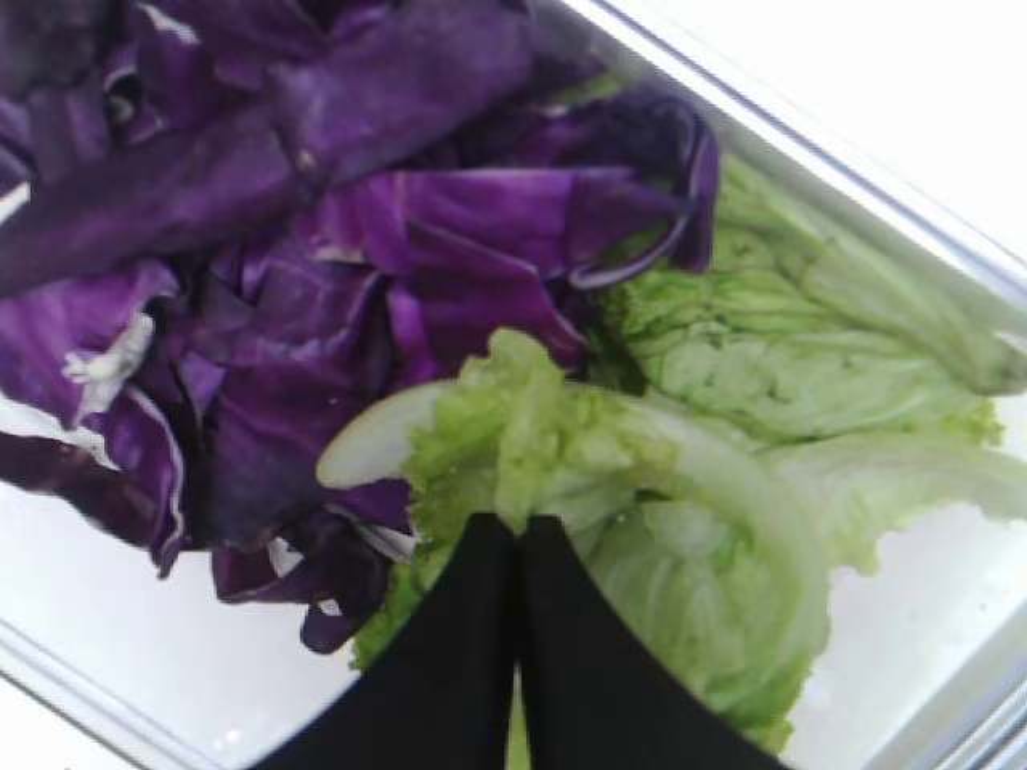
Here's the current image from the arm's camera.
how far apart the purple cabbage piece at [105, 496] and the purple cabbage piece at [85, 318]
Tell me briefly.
Roughly 4.2 centimetres.
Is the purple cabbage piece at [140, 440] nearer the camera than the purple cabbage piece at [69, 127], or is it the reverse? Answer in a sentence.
The purple cabbage piece at [69, 127] sits closer.
